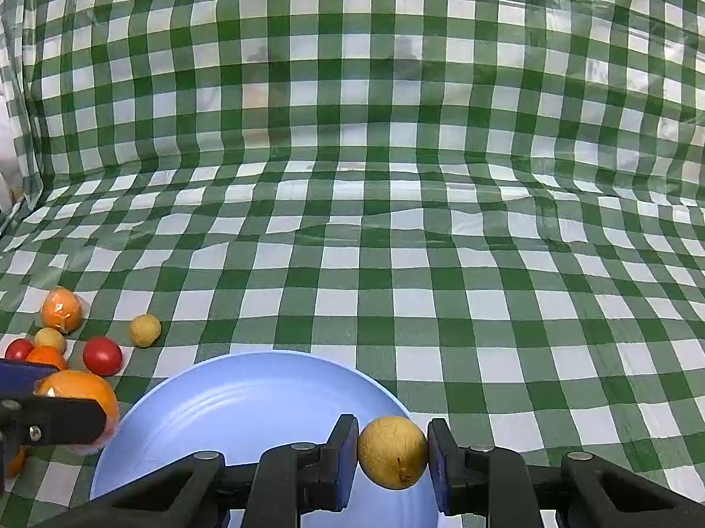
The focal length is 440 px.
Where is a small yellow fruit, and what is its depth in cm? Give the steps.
Position in the image: (392, 446)
Endpoints: (392, 416), (392, 489)
Apparent size = 489 - 416 = 73 px
Actual size ≈ 2.3 cm
Depth = focal length * actual size / apparent size = 440 * 2.3 / 73 = 13.9 cm
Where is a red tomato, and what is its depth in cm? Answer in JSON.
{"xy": [100, 355], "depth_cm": 28.1}
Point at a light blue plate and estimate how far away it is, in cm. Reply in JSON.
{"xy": [238, 406], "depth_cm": 27.2}
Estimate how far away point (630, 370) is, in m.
0.318
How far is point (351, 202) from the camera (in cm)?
45.6
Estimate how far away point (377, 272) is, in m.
0.379
